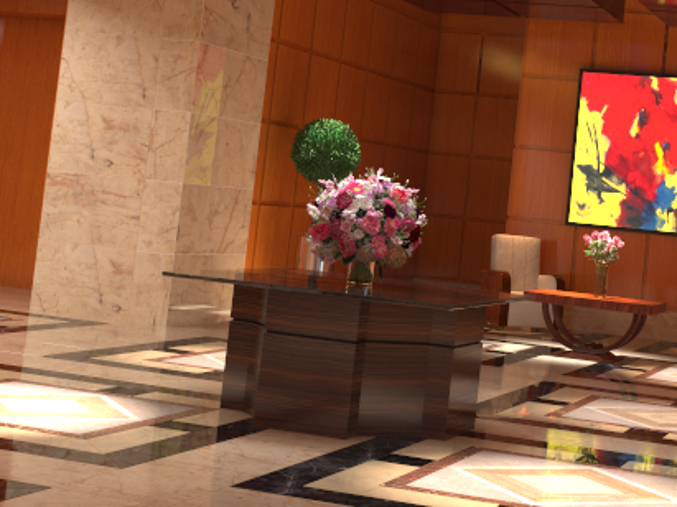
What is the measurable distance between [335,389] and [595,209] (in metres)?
8.65

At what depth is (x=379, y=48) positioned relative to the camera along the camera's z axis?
16.9m

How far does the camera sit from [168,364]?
33.0 ft

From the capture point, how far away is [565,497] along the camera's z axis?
657cm

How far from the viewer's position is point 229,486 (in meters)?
6.28

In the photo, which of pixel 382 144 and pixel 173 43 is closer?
pixel 173 43

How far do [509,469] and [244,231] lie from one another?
6.77m

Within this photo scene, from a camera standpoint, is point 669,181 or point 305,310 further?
point 669,181

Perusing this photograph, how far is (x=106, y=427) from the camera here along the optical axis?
7458 millimetres

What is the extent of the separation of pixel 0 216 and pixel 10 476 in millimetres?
9271

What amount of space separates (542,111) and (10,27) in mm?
5677

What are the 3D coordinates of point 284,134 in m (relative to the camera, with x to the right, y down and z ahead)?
(-0.54, -1.21, 14.86)

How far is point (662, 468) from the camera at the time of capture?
7.54 metres

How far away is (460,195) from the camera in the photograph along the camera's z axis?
1872cm

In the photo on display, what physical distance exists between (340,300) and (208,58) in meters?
5.38

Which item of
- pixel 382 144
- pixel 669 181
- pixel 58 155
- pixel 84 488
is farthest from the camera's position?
pixel 382 144

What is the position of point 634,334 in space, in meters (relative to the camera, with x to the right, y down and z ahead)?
(2.66, 0.74, 13.09)

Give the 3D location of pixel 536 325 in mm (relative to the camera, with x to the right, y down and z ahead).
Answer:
(2048, 747, 15196)

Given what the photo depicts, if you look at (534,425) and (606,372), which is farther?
(606,372)

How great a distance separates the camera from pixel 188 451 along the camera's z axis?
6973mm

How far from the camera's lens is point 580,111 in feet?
51.9

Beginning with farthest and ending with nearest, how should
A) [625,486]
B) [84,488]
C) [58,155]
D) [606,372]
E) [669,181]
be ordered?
1. [669,181]
2. [58,155]
3. [606,372]
4. [625,486]
5. [84,488]

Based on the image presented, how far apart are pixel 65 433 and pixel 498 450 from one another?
216 cm
